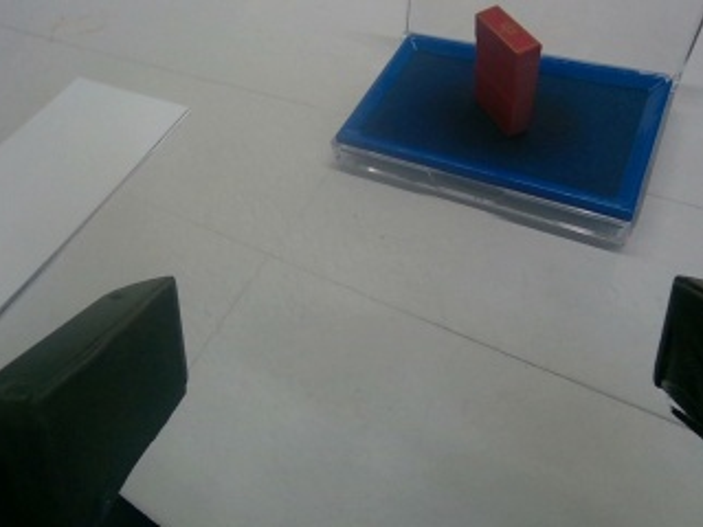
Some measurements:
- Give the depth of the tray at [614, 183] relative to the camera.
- 18.6 cm
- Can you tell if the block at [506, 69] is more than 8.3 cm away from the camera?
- yep
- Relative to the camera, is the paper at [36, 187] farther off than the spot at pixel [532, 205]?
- yep
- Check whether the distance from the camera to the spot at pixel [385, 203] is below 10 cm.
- nope
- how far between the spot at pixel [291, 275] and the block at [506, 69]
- 12.3 cm
